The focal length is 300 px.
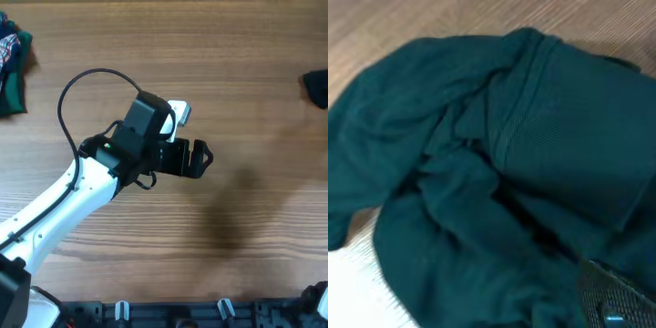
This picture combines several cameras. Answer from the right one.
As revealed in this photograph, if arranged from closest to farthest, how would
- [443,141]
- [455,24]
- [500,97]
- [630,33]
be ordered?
[500,97] < [443,141] < [630,33] < [455,24]

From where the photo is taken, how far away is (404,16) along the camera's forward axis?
0.28 metres

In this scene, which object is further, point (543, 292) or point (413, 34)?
point (413, 34)

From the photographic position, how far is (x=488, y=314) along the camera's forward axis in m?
0.16

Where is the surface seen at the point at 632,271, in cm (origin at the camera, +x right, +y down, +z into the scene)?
(7.6, 5.9, 17.8)

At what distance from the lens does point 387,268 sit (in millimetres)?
184

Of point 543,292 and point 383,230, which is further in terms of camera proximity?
point 383,230

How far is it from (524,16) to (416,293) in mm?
233

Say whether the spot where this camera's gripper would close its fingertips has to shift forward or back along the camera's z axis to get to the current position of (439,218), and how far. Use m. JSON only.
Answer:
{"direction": "forward", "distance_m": 0.083}

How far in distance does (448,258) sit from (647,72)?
190mm

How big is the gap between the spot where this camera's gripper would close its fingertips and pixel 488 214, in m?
0.08

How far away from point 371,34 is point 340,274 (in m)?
0.23

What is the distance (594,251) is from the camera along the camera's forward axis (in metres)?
0.17

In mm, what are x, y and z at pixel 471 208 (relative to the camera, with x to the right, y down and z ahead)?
(-13, 26, 177)

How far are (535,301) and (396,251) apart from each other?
0.09 metres

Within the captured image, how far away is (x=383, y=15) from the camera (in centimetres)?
28.4

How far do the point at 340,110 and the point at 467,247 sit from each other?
0.14m

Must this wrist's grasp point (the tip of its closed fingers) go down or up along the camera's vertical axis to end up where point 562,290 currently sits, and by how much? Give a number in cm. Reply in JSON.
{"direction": "down", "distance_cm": 3.3}

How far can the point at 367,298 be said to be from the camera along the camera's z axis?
8.31 inches

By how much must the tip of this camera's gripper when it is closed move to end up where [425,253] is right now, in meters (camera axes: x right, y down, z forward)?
(-0.024, 0.020, 0.082)

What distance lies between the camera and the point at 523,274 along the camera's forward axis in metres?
0.17

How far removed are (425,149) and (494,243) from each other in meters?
0.07

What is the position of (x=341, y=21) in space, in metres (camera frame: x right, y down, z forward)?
(-0.160, -0.153, 0.292)

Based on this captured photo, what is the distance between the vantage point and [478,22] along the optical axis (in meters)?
0.26

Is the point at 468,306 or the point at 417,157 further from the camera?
the point at 417,157

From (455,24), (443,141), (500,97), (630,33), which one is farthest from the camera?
(455,24)

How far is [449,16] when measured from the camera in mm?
271
